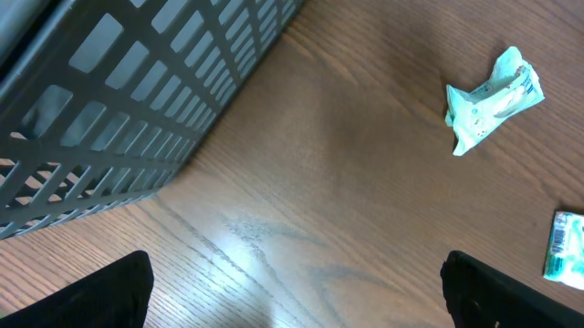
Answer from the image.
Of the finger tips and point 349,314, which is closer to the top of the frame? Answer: the finger tips
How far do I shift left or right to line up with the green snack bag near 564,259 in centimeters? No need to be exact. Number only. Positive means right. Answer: +30
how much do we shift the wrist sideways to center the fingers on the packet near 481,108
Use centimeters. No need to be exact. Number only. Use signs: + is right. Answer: +20
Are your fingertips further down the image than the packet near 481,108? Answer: yes
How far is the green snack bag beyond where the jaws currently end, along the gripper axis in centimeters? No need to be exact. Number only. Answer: 18
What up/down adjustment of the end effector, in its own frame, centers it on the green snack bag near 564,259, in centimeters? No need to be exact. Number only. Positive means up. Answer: -17
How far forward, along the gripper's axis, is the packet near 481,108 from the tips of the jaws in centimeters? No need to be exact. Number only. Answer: 23
